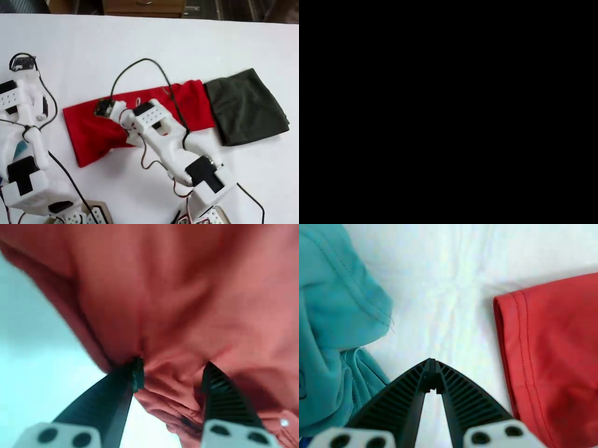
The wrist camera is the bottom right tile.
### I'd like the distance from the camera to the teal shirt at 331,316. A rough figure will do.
roughly 5 in

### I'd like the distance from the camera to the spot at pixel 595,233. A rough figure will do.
roughly 6 in

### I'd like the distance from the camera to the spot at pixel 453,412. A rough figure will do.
roughly 3 in

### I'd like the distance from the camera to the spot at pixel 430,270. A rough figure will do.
roughly 6 in

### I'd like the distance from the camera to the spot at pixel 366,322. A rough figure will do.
roughly 6 in

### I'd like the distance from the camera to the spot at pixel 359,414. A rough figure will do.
roughly 3 in

